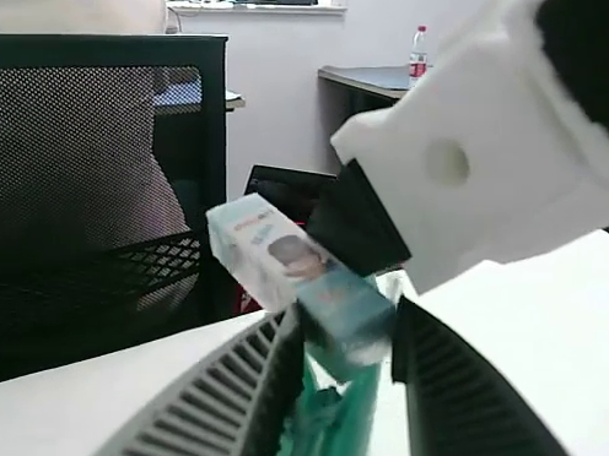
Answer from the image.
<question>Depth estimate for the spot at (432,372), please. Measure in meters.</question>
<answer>0.11</answer>
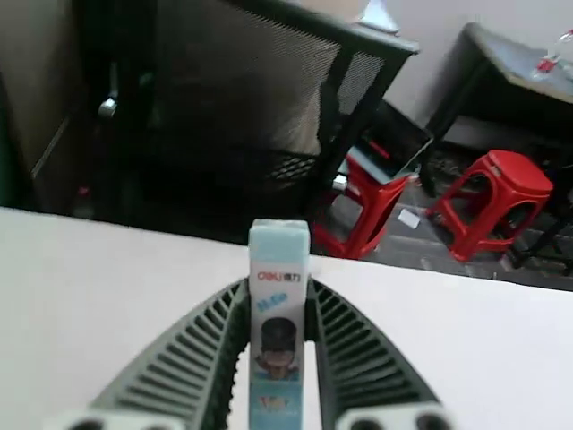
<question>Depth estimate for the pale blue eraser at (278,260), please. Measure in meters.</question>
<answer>0.12</answer>
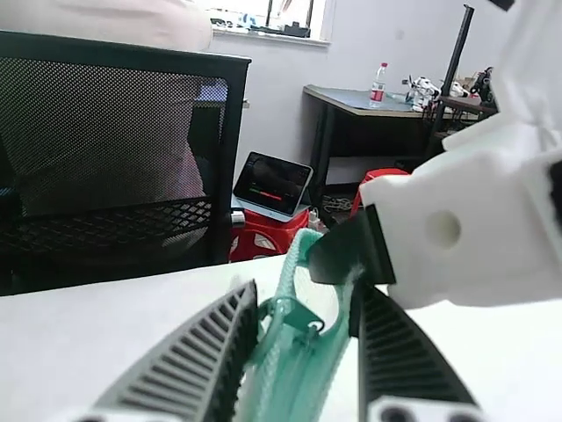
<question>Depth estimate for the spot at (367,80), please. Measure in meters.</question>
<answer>2.60</answer>
